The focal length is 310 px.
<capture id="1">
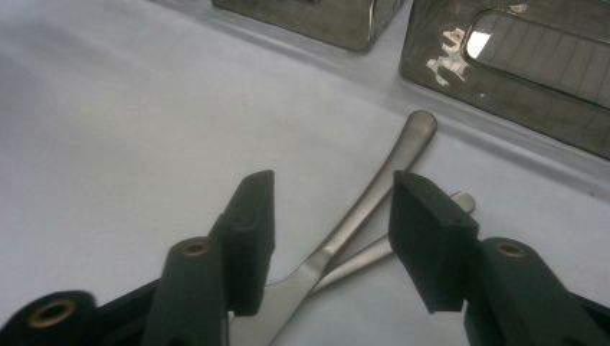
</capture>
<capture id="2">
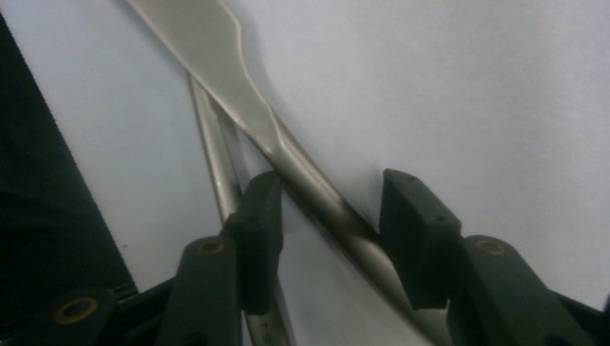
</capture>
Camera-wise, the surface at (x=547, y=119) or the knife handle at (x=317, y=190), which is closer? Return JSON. {"estimate": "knife handle at (x=317, y=190)"}
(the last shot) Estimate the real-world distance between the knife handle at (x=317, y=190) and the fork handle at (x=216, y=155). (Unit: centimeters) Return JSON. {"estimate_cm": 3.7}
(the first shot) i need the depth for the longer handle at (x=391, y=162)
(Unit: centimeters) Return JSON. {"estimate_cm": 17.8}
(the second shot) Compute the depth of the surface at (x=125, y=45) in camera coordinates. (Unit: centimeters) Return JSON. {"estimate_cm": 9.9}
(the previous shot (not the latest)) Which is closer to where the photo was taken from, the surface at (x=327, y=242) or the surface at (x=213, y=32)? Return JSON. {"estimate": "surface at (x=327, y=242)"}
